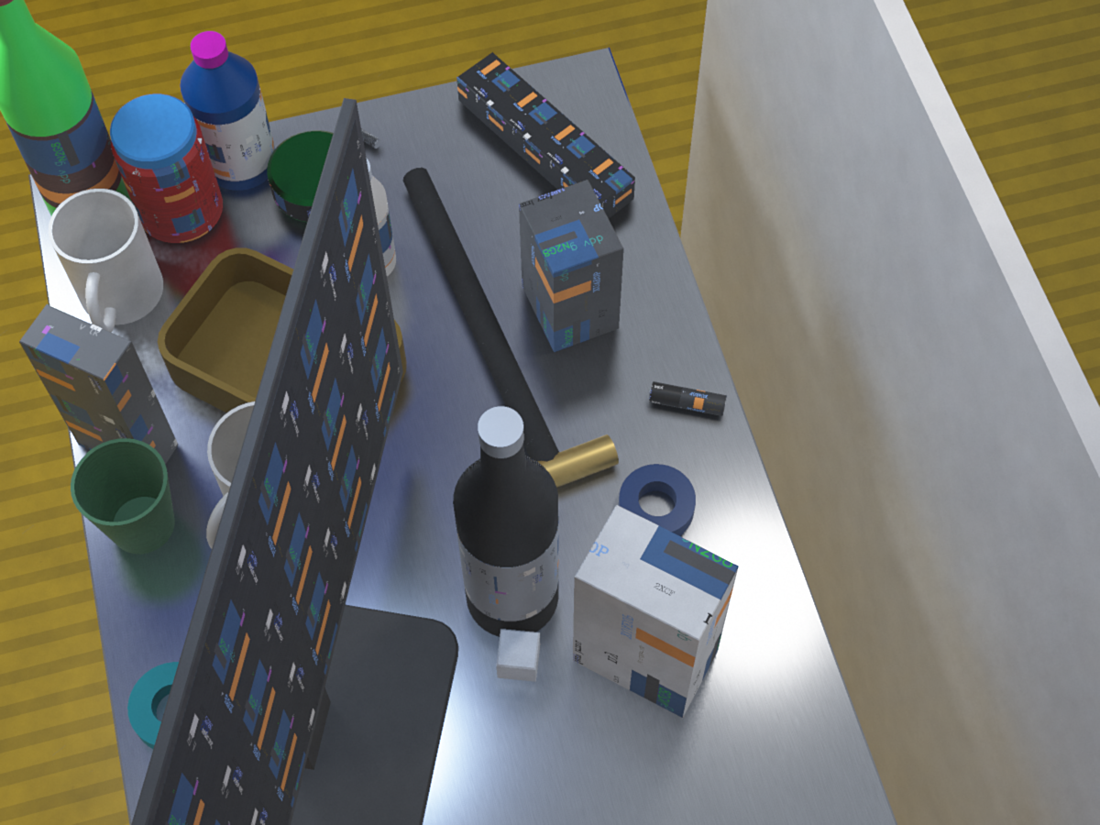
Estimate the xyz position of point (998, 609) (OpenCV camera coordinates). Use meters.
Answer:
(0.335, 0.147, 1.242)

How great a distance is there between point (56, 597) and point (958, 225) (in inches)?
59.14

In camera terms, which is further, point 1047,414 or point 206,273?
point 206,273

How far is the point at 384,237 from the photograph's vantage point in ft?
4.78

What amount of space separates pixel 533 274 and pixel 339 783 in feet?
1.50

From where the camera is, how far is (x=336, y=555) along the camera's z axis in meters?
1.20

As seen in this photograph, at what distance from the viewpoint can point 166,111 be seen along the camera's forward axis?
4.709 ft

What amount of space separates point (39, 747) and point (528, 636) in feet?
3.56

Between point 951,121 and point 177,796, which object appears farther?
point 951,121

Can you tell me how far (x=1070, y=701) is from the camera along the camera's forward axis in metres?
1.15

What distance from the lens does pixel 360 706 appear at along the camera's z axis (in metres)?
1.31

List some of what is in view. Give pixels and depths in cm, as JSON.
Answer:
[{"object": "battery", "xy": [687, 398], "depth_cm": 142.7}]

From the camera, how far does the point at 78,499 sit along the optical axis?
131.8 centimetres

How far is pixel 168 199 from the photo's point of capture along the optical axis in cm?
145.8

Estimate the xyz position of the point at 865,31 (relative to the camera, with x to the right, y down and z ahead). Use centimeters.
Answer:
(23.2, -28.0, 122.5)

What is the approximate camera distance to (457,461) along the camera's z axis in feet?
4.66

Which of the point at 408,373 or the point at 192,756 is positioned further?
the point at 408,373

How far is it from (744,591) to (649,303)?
0.934 feet
